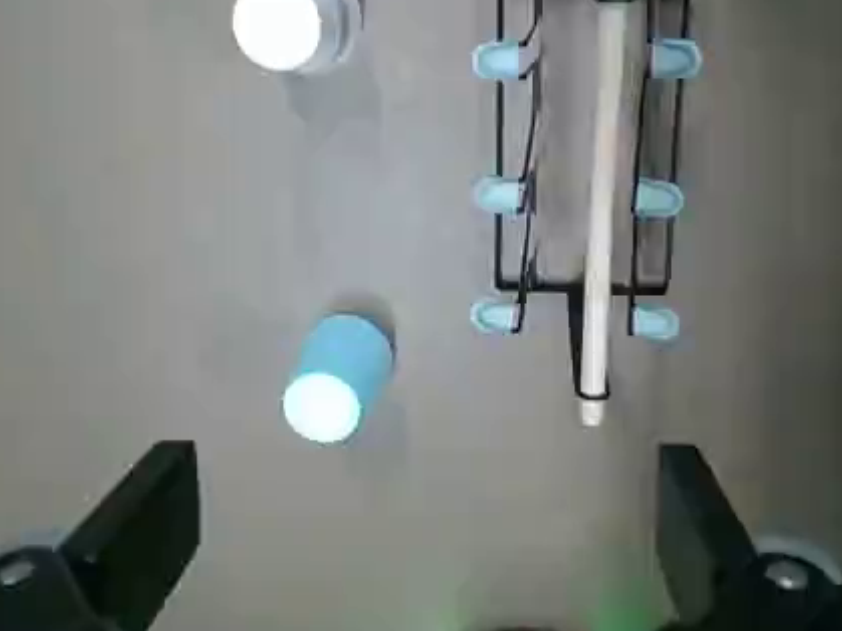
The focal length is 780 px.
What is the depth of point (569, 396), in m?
0.631
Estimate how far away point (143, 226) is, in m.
0.620
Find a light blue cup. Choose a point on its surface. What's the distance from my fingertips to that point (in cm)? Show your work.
Where the fingertips would meet: pixel (432, 455), depth ~ 15.6 cm
Light blue cup: pixel (346, 356), depth ~ 56.8 cm
Ahead = object depth - fingertip depth = 56.8 - 15.6 = 41.2 cm
Right of the fingertips ~ -8.4 cm
Down from the fingertips ~ 6.2 cm
Straight-line distance = sqrt(ahead**2 + right**2 + down**2) = sqrt(41.2**2 + (-8.4)**2 + 6.2**2) = 42.5 cm
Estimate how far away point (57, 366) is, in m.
0.659
